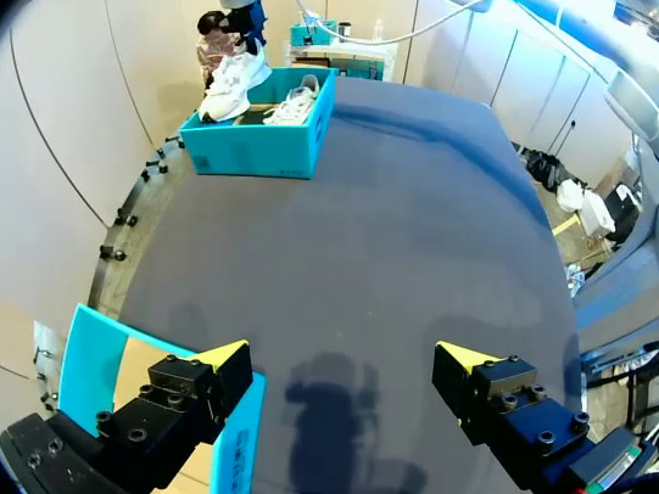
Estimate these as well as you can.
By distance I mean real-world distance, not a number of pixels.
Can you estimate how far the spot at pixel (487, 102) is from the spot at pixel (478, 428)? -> ~250 cm
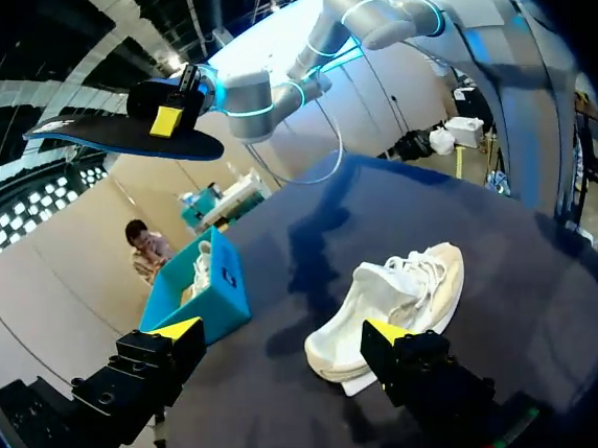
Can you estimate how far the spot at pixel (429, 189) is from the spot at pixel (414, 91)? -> ~242 cm
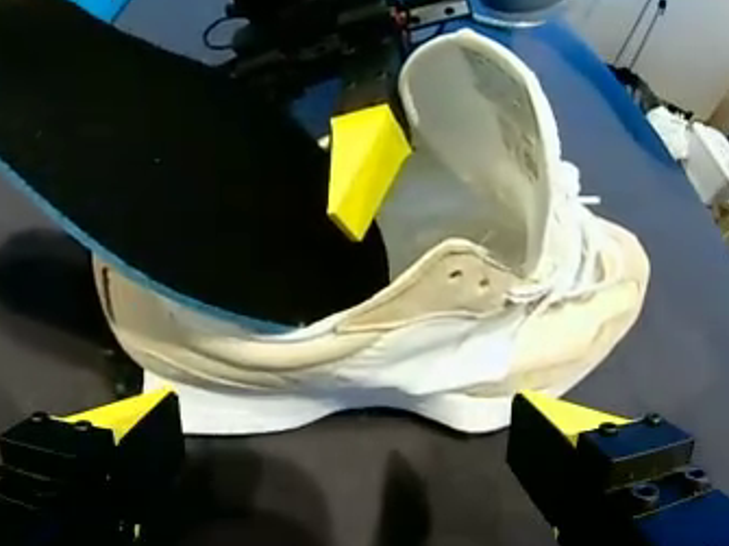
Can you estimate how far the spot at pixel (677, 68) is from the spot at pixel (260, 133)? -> ~288 cm
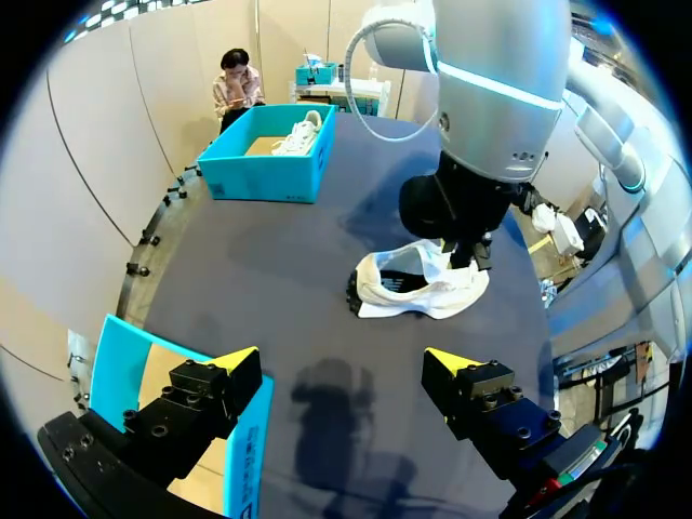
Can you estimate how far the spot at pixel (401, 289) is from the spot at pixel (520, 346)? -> ~33 cm
